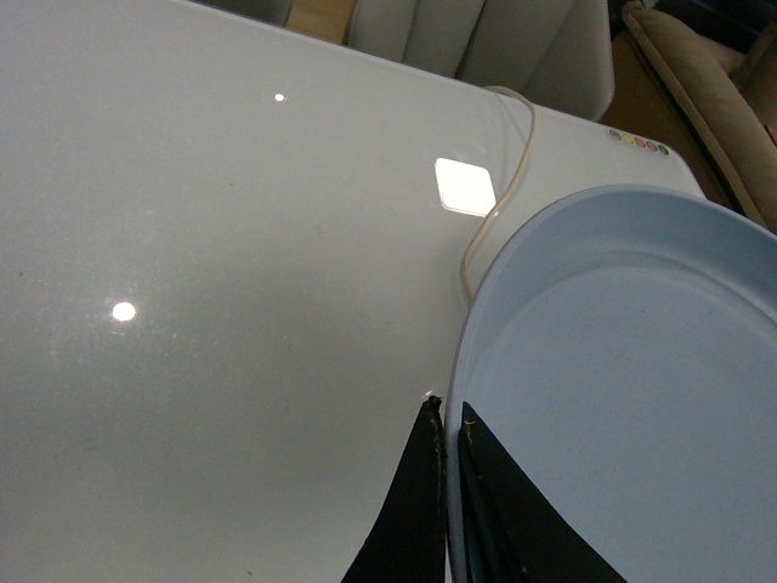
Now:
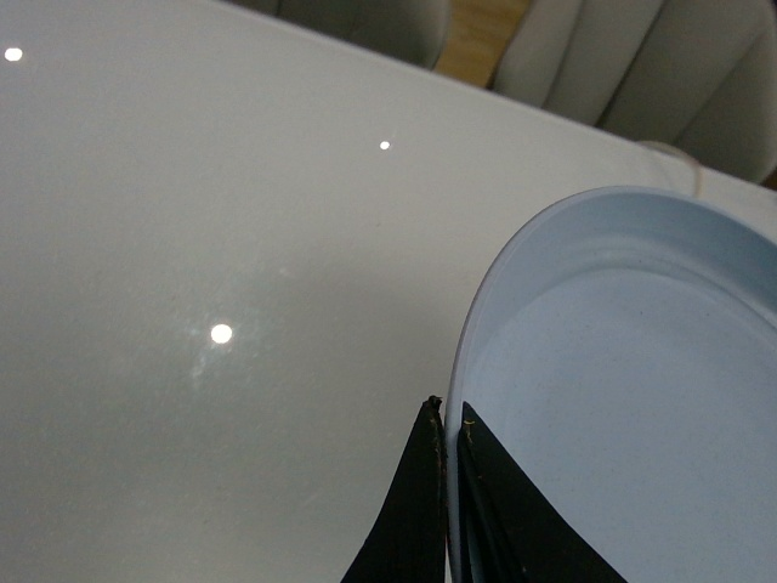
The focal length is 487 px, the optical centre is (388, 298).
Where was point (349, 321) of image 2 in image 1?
[205, 276]
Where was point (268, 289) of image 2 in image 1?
[121, 254]
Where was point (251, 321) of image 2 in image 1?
[106, 285]
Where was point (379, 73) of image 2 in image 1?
[226, 28]
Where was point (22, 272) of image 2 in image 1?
out of view
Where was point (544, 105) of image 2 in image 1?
[403, 53]
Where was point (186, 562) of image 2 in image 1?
[59, 504]
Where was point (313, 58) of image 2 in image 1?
[154, 15]
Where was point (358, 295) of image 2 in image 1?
[213, 252]
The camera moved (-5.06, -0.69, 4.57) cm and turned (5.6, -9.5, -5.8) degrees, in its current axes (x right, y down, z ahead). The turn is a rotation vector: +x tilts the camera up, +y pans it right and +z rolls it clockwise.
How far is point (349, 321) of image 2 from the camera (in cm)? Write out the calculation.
In image 1: (205, 276)
Lens distortion: small
With the camera's turn undone = (205, 276) rotated by (-5.6, 9.5, 5.8) degrees = (293, 310)
Parallax in x = 293 - 349 = -56 px
Pixels from centre = 293 - 388 = -95 px
Depth = (focal length * move right - pixels from centre * move ahead) / parallax = (487 * (-5.06) - (-95) * 4.57) / (-56) = (-2464.22 - (-434.15)) / (-56) = -2030.07 / (-56) = 36.3 cm
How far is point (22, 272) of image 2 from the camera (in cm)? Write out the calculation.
In image 1: out of view, so can't triangulate
Depth by eye ≈ 30.5 cm
